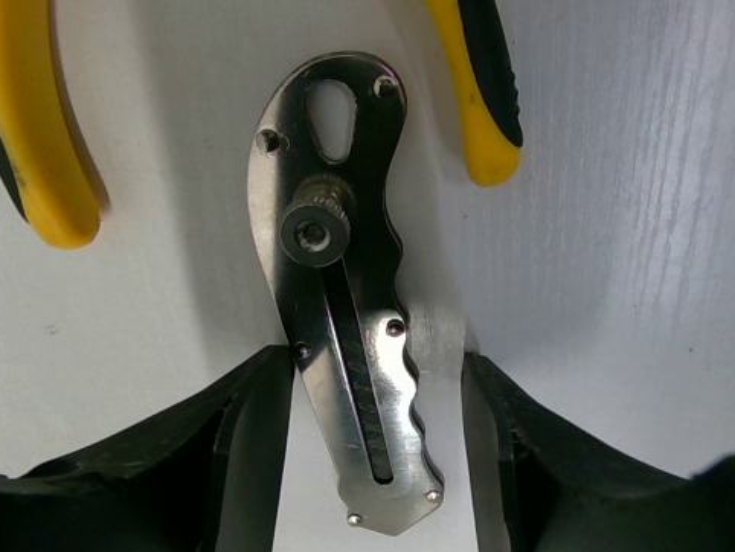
| point (23, 121) camera distance | 4 in |
| point (292, 500) compared to point (0, 170), nearer | point (0, 170) |
| nearer to lens (point (253, 209) / point (706, 11)) | point (706, 11) |
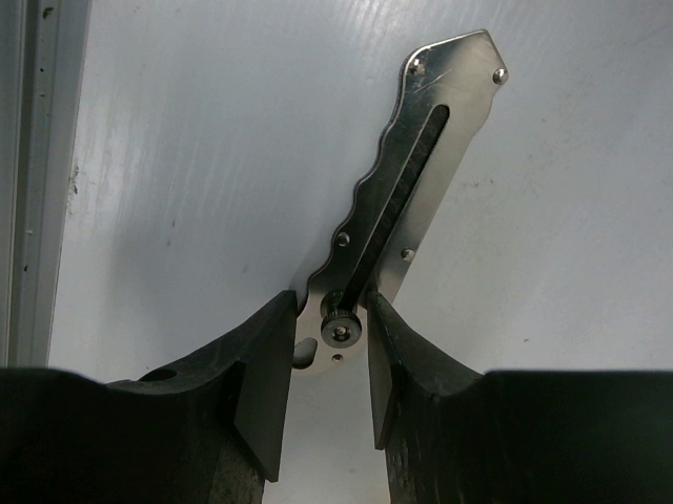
| point (594, 255) camera distance | 6 in |
| point (493, 350) compared to point (437, 77), nearer | point (437, 77) |
| nearer to lens (point (640, 274) / point (501, 434)) | point (501, 434) |
